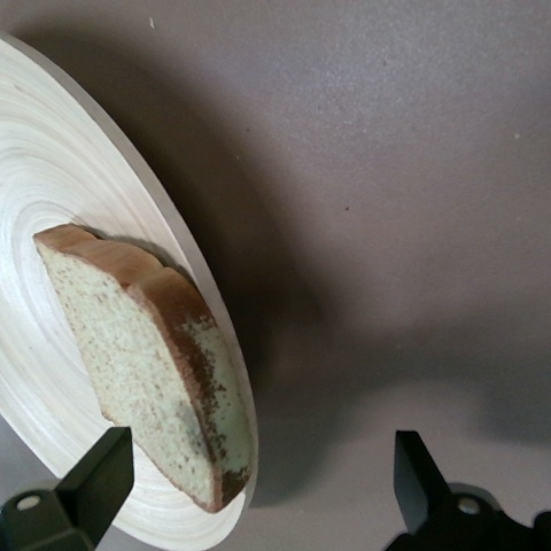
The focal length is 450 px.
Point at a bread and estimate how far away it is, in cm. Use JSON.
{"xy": [154, 352], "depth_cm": 15.5}
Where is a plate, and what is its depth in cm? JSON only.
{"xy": [26, 157], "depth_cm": 21.0}
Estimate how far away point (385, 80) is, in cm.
12.9
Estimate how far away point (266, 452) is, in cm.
23.4
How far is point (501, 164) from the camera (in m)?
0.121
